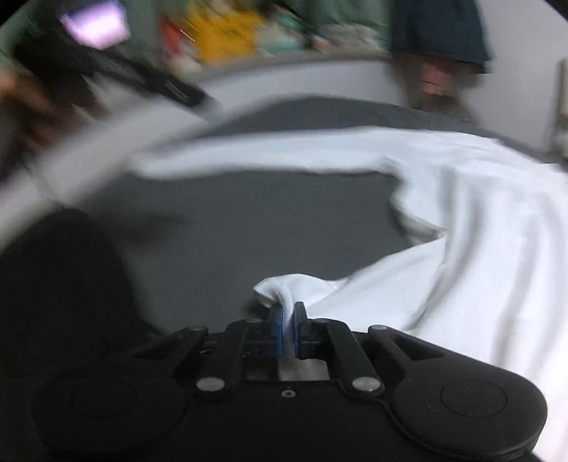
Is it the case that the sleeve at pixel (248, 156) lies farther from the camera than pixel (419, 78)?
no

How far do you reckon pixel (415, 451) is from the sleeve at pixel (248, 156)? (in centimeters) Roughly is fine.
In the real scene, pixel (415, 451) and the sleeve at pixel (248, 156) are separated by 41 centimeters, point to point.

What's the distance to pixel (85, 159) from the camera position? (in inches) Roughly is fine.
Pixel (85, 159) has a depth from the camera of 18 inches.

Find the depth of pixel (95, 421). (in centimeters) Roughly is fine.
Measured from the camera, pixel (95, 421) is 4 centimeters away.

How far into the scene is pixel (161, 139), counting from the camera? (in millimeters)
Pixel (161, 139) appears at a camera distance of 556 millimeters.

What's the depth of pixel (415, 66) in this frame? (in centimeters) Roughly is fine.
Relative to the camera, pixel (415, 66) sits at a depth of 117 centimeters.

